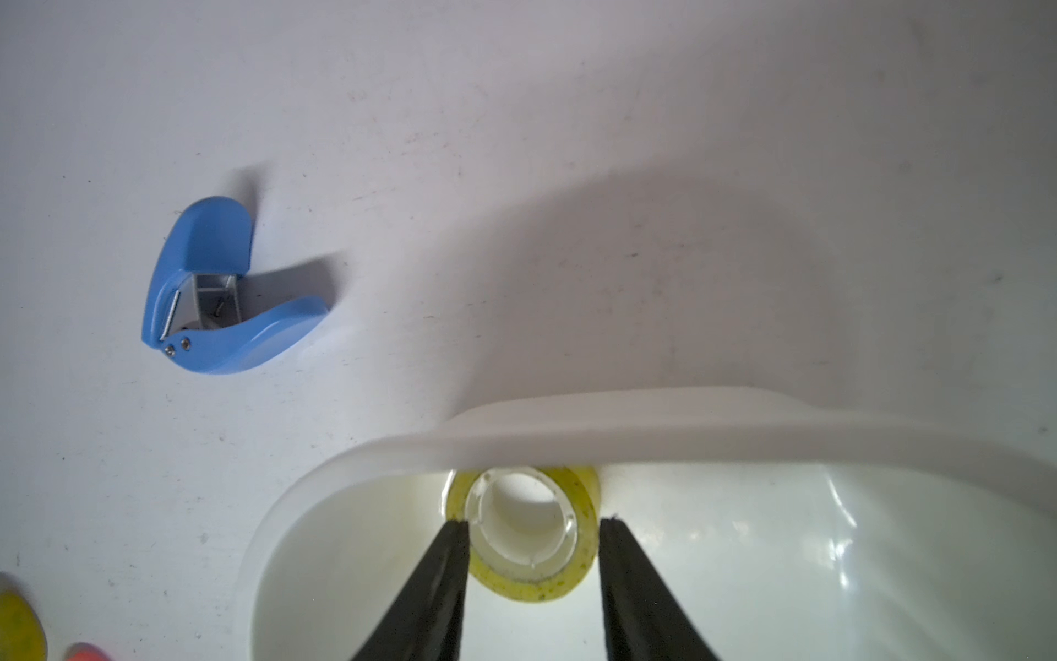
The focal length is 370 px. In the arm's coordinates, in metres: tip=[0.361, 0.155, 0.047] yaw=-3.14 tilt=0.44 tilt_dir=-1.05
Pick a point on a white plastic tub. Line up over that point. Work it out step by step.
White plastic tub: pixel (820, 529)
Going straight down, the gripper lands at: (547, 488)
Gap right in the image ≈ 0.081 m
Gap up in the image ≈ -0.006 m
Image right, in the arm's axes = (cos(yaw), sin(yaw)) = (cos(-3.14), sin(-3.14)) = (-1.000, -0.002)
Image up, in the arm's axes = (-sin(yaw), cos(yaw)) = (0.002, -1.000)
Move = gap right × image right + gap up × image up = 0.081 × (-1.000, -0.002) + (-0.006) × (0.002, -1.000) = (-0.081, 0.006) m
Goal = tip + move = (0.361, 0.155) + (-0.081, 0.006) = (0.280, 0.161) m
Length of the move = √((-0.081)² + 0.006²) = 0.081 m
Lined up before moving (within 0.02 m)? 0.081 ≥ 0.02, so no
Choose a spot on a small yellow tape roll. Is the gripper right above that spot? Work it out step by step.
Small yellow tape roll: pixel (578, 478)
Going straight down, the gripper lands at: (547, 488)
Gap right in the image ≈ 0.011 m
Gap up in the image ≈ 0.009 m
Image right, in the arm's axes = (cos(yaw), sin(yaw)) = (cos(-3.14), sin(-3.14)) = (-1.000, -0.002)
Image up, in the arm's axes = (-sin(yaw), cos(yaw)) = (0.002, -1.000)
Move = gap right × image right + gap up × image up = 0.011 × (-1.000, -0.002) + 0.009 × (0.002, -1.000) = (-0.011, -0.009) m
Goal = tip + move = (0.361, 0.155) + (-0.011, -0.009) = (0.350, 0.146) m
Length of the move = √((-0.011)² + (-0.009)²) = 0.014 m
Lined up (within 0.02 m)? 0.014 < 0.02, so yes
